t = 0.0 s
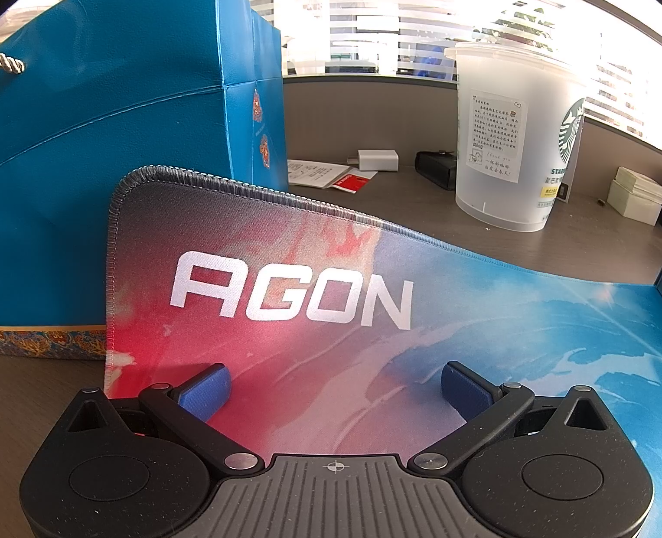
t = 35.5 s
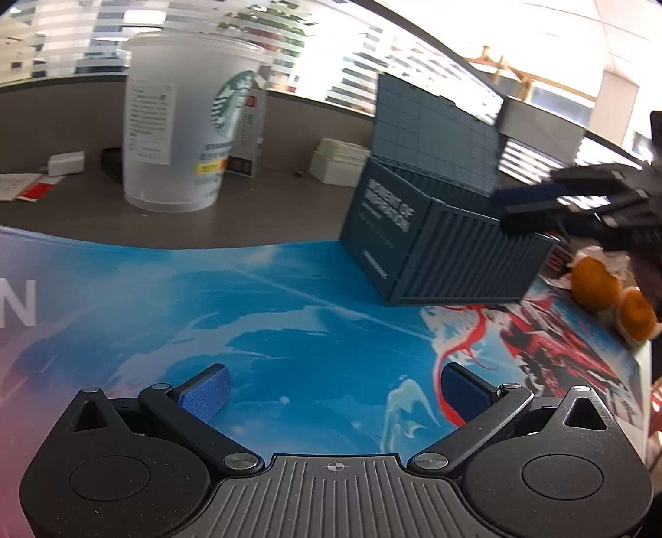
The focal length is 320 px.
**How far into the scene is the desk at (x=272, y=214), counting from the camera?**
Around 36.0cm.

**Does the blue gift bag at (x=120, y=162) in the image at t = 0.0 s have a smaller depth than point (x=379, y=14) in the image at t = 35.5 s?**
Yes.

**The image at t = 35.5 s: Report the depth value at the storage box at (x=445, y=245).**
Around 24.5cm.

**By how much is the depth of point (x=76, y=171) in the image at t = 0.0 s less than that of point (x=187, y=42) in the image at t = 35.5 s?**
10.4cm.

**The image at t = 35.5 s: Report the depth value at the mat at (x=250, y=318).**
Around 20.1cm.

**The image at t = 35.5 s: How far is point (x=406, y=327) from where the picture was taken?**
Around 24.3cm.

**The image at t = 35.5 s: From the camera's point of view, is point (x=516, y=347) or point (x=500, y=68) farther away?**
Point (x=500, y=68).

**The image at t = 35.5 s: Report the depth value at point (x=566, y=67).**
Around 255.5cm.

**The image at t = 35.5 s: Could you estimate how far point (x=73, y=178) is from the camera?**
Around 30.4cm.

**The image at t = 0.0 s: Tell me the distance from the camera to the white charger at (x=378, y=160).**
Around 41.5cm.

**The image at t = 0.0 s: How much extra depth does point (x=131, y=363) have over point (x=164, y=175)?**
Around 3.4cm.

